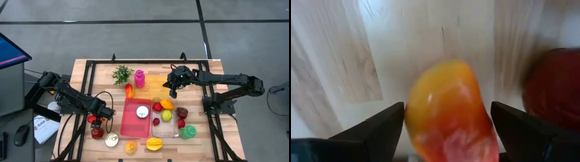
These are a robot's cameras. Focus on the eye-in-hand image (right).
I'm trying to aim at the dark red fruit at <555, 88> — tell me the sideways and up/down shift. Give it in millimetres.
68 mm right, then 20 mm up.
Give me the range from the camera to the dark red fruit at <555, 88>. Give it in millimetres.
~94 mm.
